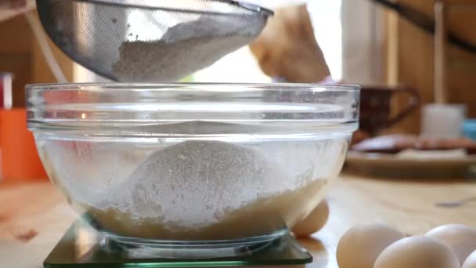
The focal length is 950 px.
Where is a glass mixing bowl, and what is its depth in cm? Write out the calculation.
Location: (193, 159)
Endpoints: (41, 157), (344, 157)
Apparent size = 344 - 41 = 303 px
Actual size ~ 20.0 cm
Depth = focal length * actual size / apparent size = 950 * 20.0 / 303 = 62.7 cm
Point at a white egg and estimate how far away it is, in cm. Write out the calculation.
Location: (312, 221)
Endpoints: (297, 236), (328, 206)
Apparent size = sqrt((328 - 297)**2 + (236 - 206)**2) = 43 px
Actual size ~ 3.4 cm
Depth = focal length * actual size / apparent size = 950 * 3.4 / 43 = 75.1 cm
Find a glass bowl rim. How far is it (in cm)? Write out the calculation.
Location: (192, 85)
Endpoints: (25, 87), (358, 87)
Apparent size = 358 - 25 = 333 px
Actual size ~ 22.1 cm
Depth = focal length * actual size / apparent size = 950 * 22.1 / 333 = 63.0 cm
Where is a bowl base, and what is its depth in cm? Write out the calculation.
Location: (188, 247)
Endpoints: (102, 247), (286, 234)
Apparent size = sqrt((286 - 102)**2 + (247 - 234)**2) = 184 px
Actual size ~ 12.4 cm
Depth = focal length * actual size / apparent size = 950 * 12.4 / 184 = 64.0 cm
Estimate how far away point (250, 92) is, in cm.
61.4
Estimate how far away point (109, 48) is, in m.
0.729
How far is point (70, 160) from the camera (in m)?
0.645
